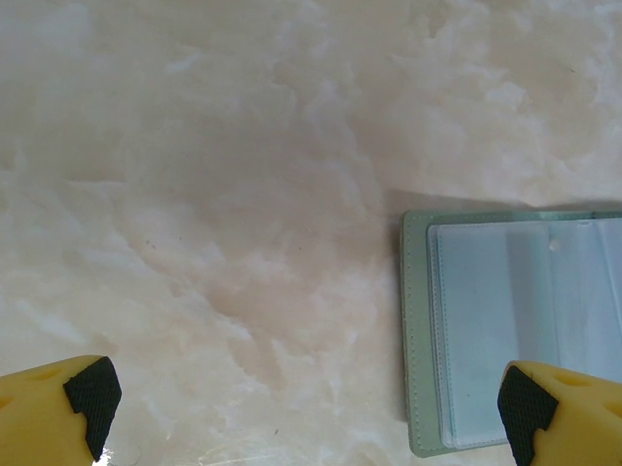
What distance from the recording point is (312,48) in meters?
0.18

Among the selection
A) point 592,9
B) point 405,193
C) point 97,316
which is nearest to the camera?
point 97,316

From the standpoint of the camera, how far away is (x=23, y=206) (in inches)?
6.09

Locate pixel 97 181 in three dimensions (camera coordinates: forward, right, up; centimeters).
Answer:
(16.0, -8.8, 2.2)

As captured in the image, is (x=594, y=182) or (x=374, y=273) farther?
(x=594, y=182)

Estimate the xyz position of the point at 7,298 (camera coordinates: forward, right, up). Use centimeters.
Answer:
(15.2, -12.0, -2.6)

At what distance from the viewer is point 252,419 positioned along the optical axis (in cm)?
16.5

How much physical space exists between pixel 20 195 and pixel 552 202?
0.790 ft

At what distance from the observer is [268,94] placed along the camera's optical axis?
17.4 cm

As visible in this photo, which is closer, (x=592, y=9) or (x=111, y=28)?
(x=111, y=28)

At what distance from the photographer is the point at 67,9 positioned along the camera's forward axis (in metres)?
0.16

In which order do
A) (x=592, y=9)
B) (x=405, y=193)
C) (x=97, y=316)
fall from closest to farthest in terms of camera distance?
1. (x=97, y=316)
2. (x=405, y=193)
3. (x=592, y=9)

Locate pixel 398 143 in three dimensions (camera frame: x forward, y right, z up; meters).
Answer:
(0.183, 0.041, 0.042)

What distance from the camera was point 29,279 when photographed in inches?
6.05

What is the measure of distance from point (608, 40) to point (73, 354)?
0.973ft

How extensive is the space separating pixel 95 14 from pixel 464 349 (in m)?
0.21

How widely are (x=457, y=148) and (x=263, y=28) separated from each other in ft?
0.35

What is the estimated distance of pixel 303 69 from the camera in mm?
178

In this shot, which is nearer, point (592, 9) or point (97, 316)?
point (97, 316)

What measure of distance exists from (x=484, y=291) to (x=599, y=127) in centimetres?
11.2

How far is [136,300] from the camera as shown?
160 mm

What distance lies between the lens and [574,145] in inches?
7.85

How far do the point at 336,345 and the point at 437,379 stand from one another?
0.145 feet
